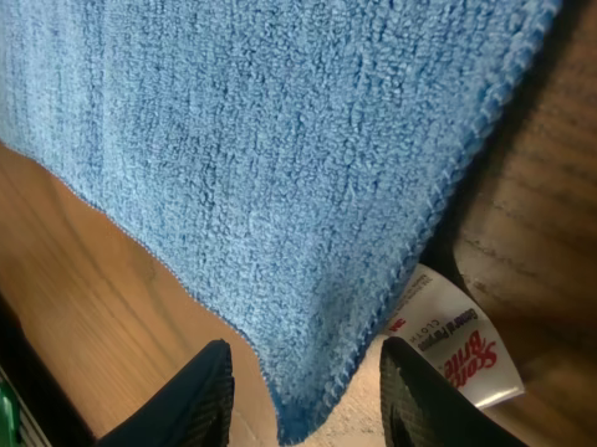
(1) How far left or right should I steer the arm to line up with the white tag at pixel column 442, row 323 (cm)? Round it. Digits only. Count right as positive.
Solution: 3
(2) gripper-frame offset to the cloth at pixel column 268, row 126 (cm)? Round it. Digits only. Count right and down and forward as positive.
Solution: [-1, -5, 4]
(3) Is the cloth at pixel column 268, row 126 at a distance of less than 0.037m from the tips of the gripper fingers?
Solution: No
